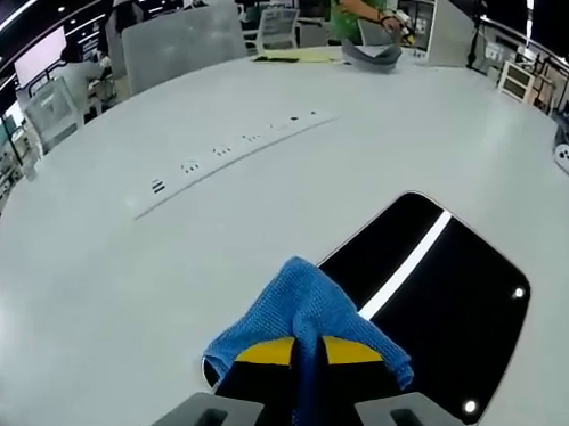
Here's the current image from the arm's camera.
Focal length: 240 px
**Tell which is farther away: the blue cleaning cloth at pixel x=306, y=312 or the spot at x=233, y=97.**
the spot at x=233, y=97

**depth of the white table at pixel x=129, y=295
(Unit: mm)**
159 mm

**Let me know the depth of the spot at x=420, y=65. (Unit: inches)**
28.6 in

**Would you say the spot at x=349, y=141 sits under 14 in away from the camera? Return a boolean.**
true

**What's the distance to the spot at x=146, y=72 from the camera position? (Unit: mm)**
663 mm

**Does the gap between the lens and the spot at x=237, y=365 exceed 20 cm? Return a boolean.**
false

